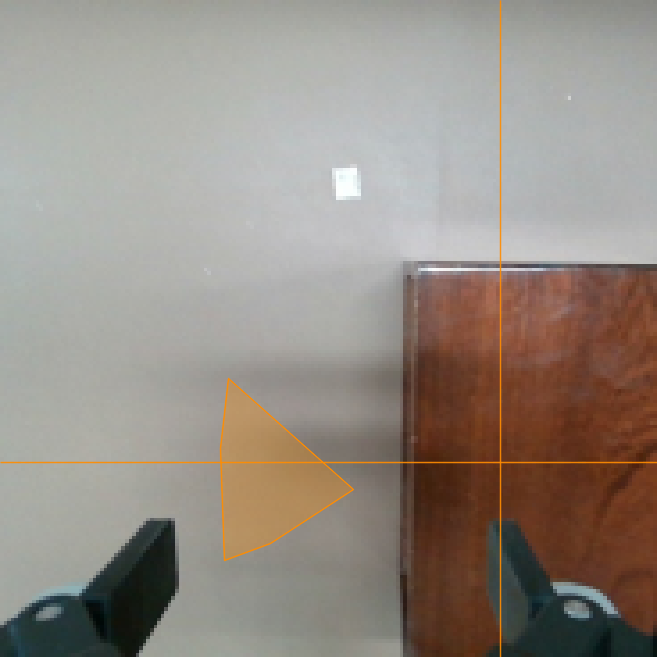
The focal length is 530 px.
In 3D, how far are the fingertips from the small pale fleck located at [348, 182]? Approx. 42.0 cm
